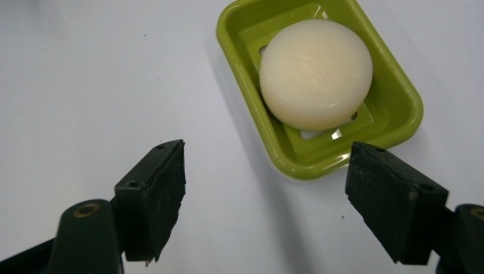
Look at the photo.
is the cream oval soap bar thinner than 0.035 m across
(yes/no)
No.
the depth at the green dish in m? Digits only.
0.157
